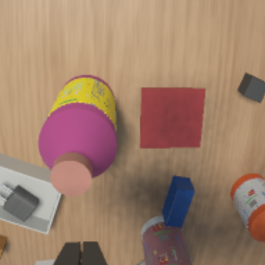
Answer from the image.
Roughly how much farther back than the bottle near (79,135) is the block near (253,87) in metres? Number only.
0.12
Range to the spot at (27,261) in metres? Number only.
0.49
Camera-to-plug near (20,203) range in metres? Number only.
0.41
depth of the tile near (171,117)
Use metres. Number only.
0.40
